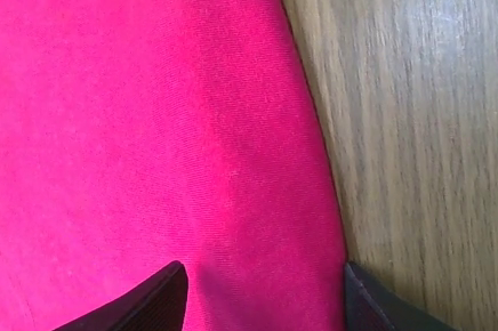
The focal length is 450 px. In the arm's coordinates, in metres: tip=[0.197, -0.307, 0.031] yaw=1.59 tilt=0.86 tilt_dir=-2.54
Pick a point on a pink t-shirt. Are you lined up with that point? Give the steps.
Pink t-shirt: pixel (114, 121)
Spot straight below the gripper: (265, 270)
Gap right in the image ≈ -0.071 m
Gap up in the image ≈ 0.050 m
Image right, in the arm's axes = (cos(yaw), sin(yaw)) = (cos(1.59), sin(1.59)) = (-0.019, 1.000)
Image up, in the arm's axes = (-sin(yaw), cos(yaw)) = (-1.000, -0.019)
Move = gap right × image right + gap up × image up = -0.071 × (-0.019, 1.000) + 0.050 × (-1.000, -0.019) = (-0.049, -0.072) m
Goal = tip + move = (0.197, -0.307) + (-0.049, -0.072) = (0.148, -0.379) m
Length of the move = √((-0.049)² + (-0.072)²) = 0.087 m
Lined up (within 0.02 m)? 0.087 ≥ 0.02, so no
